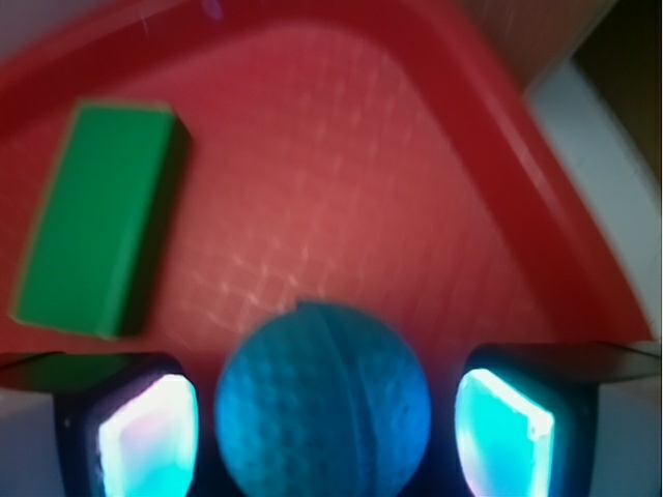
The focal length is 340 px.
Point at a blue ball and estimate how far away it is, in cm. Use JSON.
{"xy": [323, 398], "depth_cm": 5.9}
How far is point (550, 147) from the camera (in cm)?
8.5
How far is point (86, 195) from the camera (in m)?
0.084
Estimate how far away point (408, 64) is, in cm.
10.5
